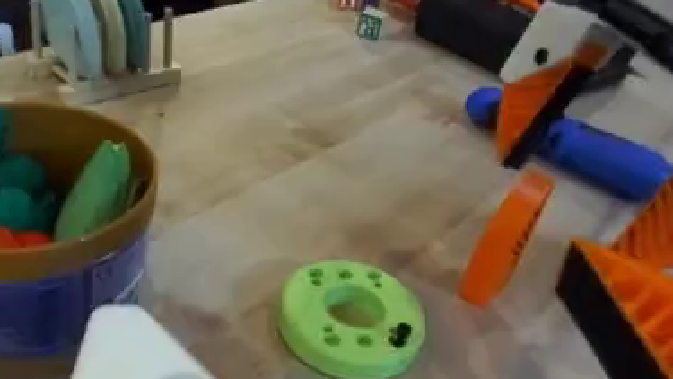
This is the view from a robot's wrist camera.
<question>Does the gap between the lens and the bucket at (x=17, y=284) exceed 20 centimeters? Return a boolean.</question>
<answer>True</answer>
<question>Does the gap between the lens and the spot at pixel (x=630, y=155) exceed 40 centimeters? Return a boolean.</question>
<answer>True</answer>
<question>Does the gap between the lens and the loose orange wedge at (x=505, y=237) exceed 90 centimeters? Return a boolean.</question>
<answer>False</answer>
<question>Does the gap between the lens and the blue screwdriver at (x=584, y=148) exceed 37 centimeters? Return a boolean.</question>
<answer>True</answer>
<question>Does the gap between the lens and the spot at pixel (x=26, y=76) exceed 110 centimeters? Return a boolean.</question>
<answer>False</answer>
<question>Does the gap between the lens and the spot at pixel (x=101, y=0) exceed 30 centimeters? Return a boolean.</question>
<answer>True</answer>
